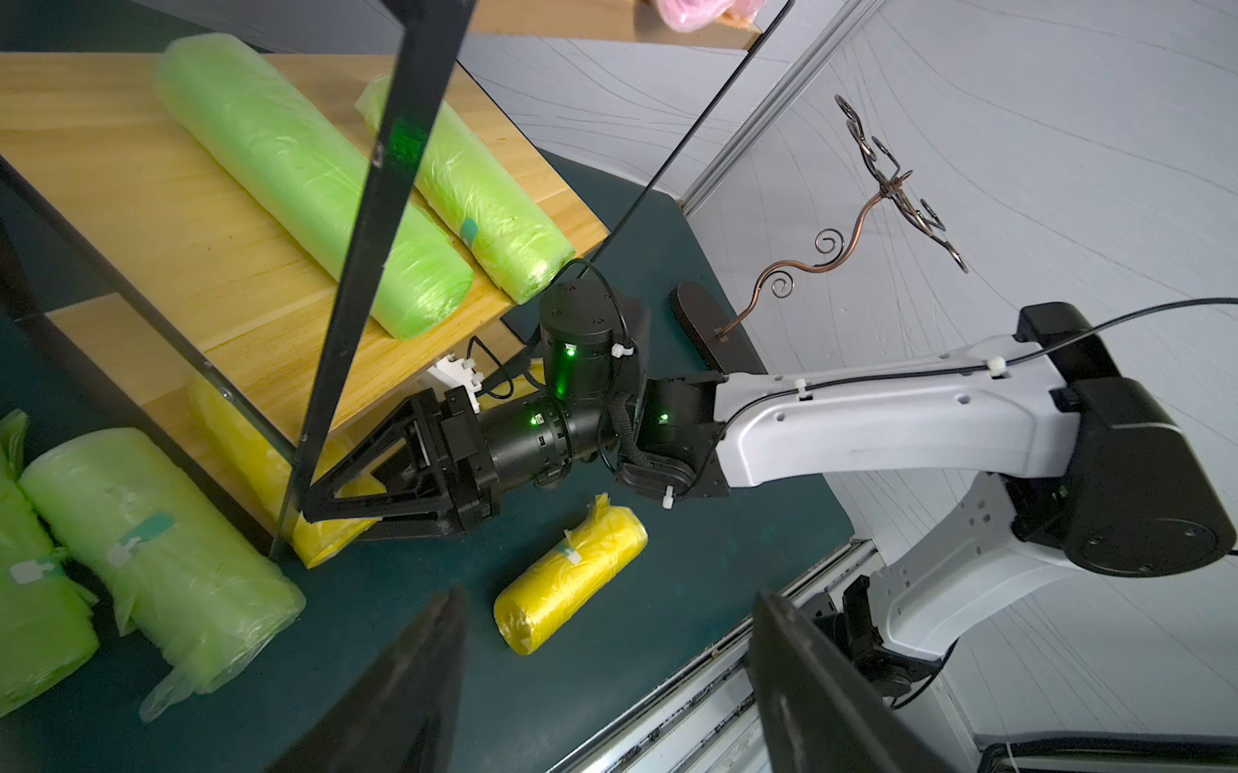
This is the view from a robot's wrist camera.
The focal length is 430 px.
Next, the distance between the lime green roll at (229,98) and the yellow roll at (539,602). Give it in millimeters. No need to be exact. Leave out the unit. 322
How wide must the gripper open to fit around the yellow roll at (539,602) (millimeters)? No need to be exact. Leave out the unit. 48
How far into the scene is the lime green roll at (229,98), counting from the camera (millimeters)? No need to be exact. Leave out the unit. 185
